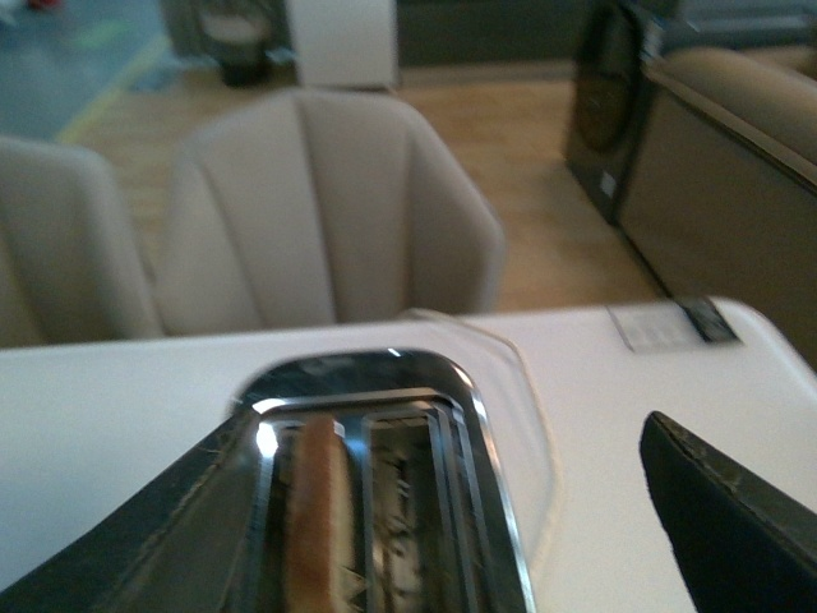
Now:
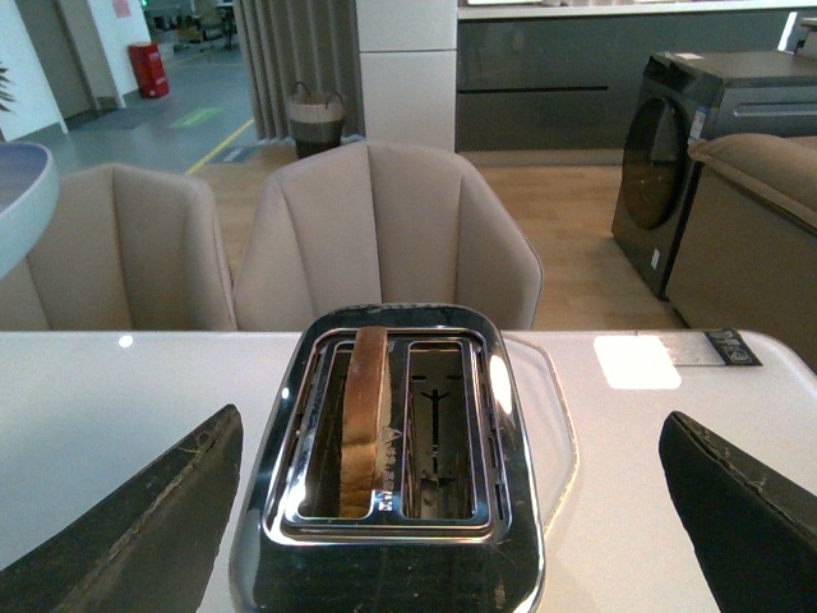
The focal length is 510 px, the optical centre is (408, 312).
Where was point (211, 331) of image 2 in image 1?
[133, 340]
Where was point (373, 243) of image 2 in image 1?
[313, 213]
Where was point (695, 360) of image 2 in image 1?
[672, 339]
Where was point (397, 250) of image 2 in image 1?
[342, 220]
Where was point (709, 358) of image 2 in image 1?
[686, 335]
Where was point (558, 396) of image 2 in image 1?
[532, 398]
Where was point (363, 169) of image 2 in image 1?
[294, 130]
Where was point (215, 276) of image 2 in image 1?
[129, 274]
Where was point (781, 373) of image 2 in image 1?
[760, 349]
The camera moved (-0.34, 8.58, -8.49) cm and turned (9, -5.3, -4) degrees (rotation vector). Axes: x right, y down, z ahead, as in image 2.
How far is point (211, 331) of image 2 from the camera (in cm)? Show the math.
Same point in image 1: (133, 340)
Lens distortion: small
Corrected for the turn = (133, 340) rotated by (-9, 5.3, 4) degrees = (183, 401)
Parallax in y = 401 − 331 = 70 px
Pixels from centre = 401 − 312 = 89 px
Depth = (focal length × move down − pixels from centre × move ahead) ÷ parallax = (510 × 8.58 − 89 × (-8.49)) ÷ 70 = (4375.8 − (-755.61)) ÷ 70 = 5131.41 ÷ 70 = 73.3 cm
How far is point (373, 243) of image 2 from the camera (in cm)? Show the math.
Same point in image 1: (313, 213)
Lens distortion: small
Corrected for the turn = (313, 213) rotated by (-9, 5.3, 4) degrees = (367, 290)
Parallax in y = 290 − 243 = 47 px
Pixels from centre = 290 − 312 = -22 px
Depth = (focal length × move down − pixels from centre × move ahead) ÷ parallax = (510 × 8.58 − (-22) × (-8.49)) ÷ 47 = (4375.8 − 186.78) ÷ 47 = 4189.02 ÷ 47 = 89.1 cm
